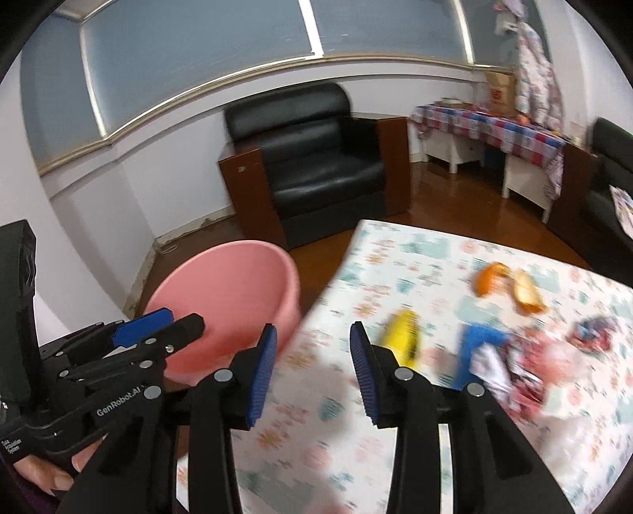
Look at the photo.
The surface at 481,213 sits 45.6 in from the camera.
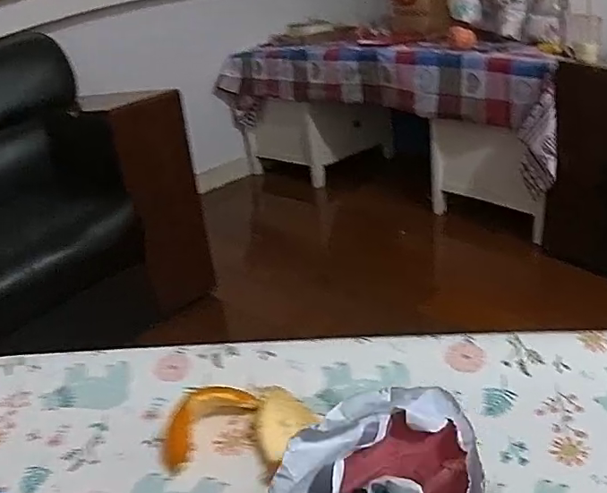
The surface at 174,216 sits 49.5 in from the camera.
